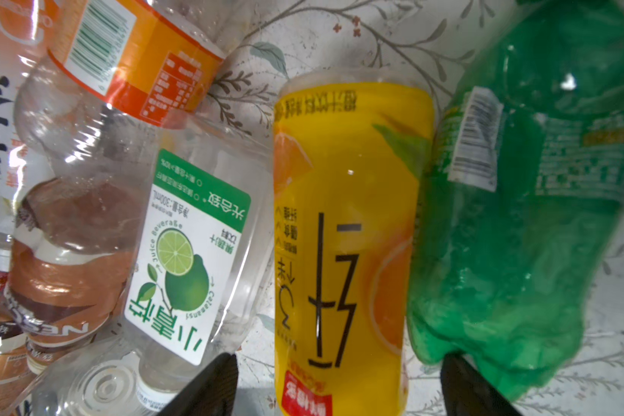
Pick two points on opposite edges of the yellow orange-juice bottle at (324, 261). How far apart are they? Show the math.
Real size ~ 5.1 cm
Endpoints: (275, 261), (409, 261)
Size in pixels = 409 - 275 = 134 px
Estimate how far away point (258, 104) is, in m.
0.147
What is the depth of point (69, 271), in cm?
12.6
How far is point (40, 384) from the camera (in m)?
0.149
